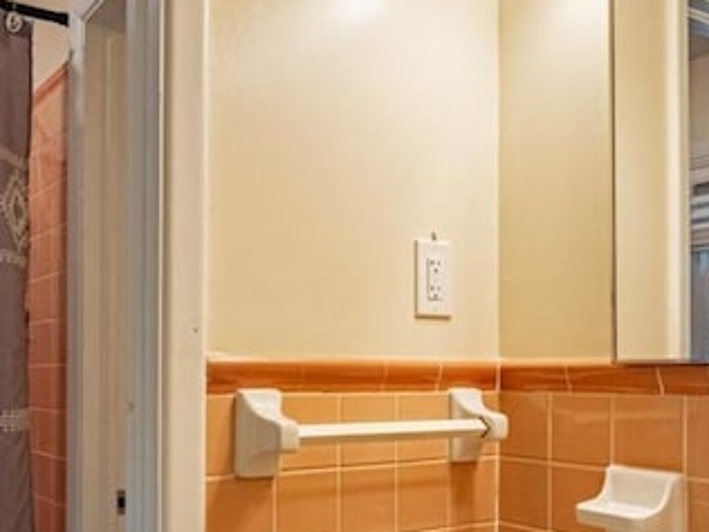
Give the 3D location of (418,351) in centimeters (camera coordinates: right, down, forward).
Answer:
(9, 13, 112)

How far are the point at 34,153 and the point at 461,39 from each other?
1.23 meters

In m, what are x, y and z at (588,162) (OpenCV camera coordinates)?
(0.32, -0.14, 1.14)

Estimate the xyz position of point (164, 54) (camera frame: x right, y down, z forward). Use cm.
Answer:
(-23, -25, 95)

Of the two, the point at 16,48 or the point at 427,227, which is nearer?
the point at 427,227

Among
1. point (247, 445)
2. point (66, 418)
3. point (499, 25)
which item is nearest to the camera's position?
point (247, 445)

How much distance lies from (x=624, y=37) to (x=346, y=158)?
41cm

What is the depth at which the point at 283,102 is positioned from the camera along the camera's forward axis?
3.40 feet

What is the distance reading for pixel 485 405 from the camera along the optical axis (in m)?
1.18

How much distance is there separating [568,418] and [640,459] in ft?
0.38

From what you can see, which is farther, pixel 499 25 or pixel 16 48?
pixel 16 48

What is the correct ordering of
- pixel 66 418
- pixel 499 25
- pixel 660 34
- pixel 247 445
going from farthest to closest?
1. pixel 66 418
2. pixel 499 25
3. pixel 660 34
4. pixel 247 445

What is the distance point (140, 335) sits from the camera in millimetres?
921

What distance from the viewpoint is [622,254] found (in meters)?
1.09

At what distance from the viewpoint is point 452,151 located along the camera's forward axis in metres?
1.21

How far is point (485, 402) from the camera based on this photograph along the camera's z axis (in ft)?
3.89

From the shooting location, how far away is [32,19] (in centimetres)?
179

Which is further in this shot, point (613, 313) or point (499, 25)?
point (499, 25)

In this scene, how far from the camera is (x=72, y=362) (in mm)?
1664

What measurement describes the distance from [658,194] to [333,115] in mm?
438

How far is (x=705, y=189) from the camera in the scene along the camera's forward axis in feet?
3.33

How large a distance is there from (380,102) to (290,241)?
25 centimetres

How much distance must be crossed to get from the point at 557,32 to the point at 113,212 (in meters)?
1.00
